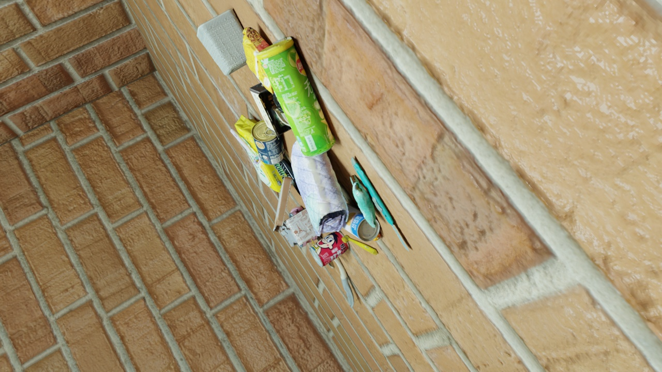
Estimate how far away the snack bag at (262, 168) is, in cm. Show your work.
Edge pixels: (239, 118), (280, 187)
True size across the line of sight ≈ 24.9 cm
Apparent size = √((280 − 239)² + (187 − 118)²) = 80 px
Focal length ≈ 470 px
Distance from the camera = focal length × true size ÷ apparent size = 470 × 24.9 ÷ 80 = 146.3 cm
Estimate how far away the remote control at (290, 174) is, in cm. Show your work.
Edge pixels: (280, 160), (299, 192)
True size across the line of sight ≈ 10.9 cm
Apparent size = √((299 − 280)² + (192 − 160)²) = 37 px
Distance from the camera = focal length × true size ÷ apparent size = 470 × 10.9 ÷ 37 = 138.5 cm
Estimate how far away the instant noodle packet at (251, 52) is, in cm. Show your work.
Edge pixels: (246, 27), (273, 93)
True size across the line of sight ≈ 15.1 cm
Apparent size = √((273 − 246)² + (93 − 27)²) = 71 px
Distance from the camera = focal length × true size ÷ apparent size = 470 × 15.1 ÷ 71 = 100.0 cm
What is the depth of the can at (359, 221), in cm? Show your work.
Edge pixels: (348, 214), (379, 234)
True size across the line of sight ≈ 8.0 cm
Apparent size = √((379 − 348)² + (234 − 214)²) = 37 px
Distance from the camera = focal length × true size ÷ apparent size = 470 × 8.0 ÷ 37 = 101.6 cm
